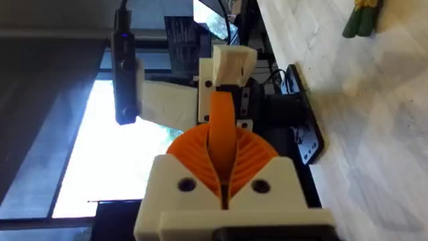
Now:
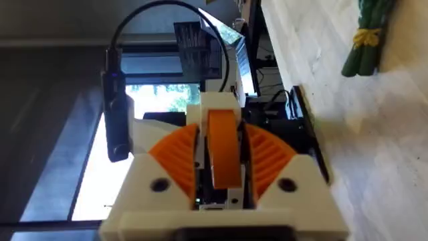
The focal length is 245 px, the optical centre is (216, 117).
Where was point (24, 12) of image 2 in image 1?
[4, 1]
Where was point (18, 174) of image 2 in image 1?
out of view
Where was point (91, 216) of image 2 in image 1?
[74, 213]
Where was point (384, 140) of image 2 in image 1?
[381, 93]
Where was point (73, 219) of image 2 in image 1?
[53, 216]
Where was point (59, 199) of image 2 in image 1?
[38, 196]
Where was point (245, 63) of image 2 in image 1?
hidden
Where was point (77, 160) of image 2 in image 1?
[58, 155]
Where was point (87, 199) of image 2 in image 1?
[69, 196]
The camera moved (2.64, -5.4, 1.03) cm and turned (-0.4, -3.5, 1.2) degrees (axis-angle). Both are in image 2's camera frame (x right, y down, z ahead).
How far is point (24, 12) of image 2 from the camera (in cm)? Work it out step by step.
Same point in image 1: (4, 1)
Lens distortion: small
Corrected for the turn = (4, 1) rotated by (0.4, 3.5, -1.2) degrees = (26, 9)
Parallax in y = 9 − 12 = -3 px, too small to triangulate
Estimated depth ≈ 369.3 cm
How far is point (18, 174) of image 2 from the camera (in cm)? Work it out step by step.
Same point in image 1: out of view, so can't triangulate
Estimated depth ≈ 285.3 cm
